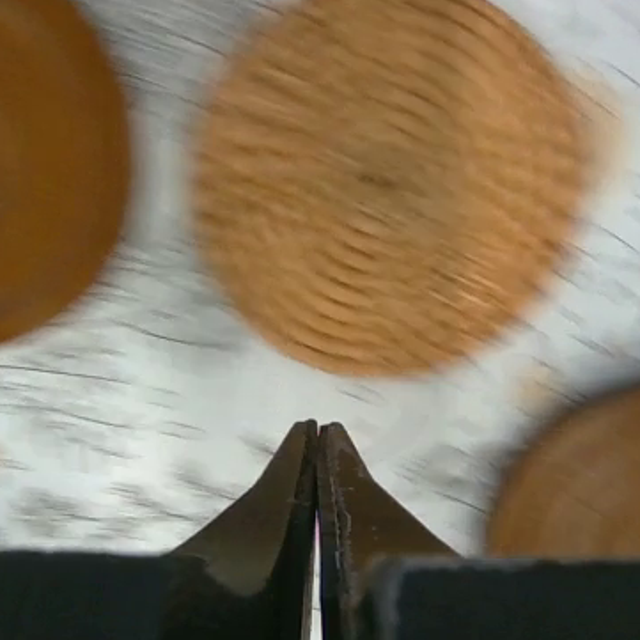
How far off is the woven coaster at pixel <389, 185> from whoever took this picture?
approx. 0.186 meters
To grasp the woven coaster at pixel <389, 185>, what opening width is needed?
approx. 0.106 meters
